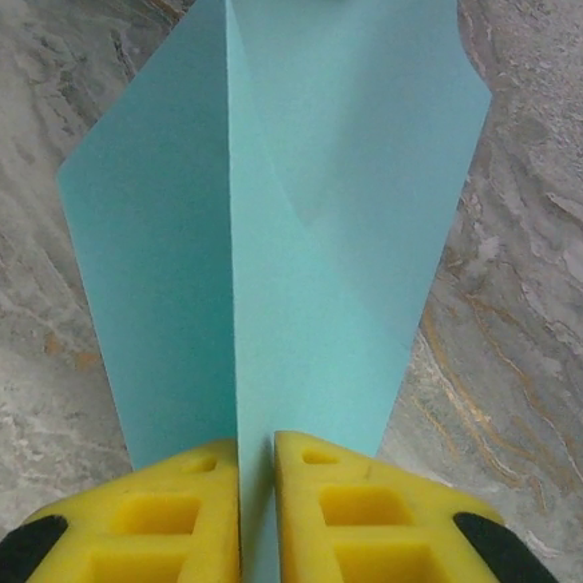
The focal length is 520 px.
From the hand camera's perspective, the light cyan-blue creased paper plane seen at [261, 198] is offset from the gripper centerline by 0.031 metres up.
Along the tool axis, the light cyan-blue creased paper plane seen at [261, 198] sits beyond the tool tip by 0.055 metres.
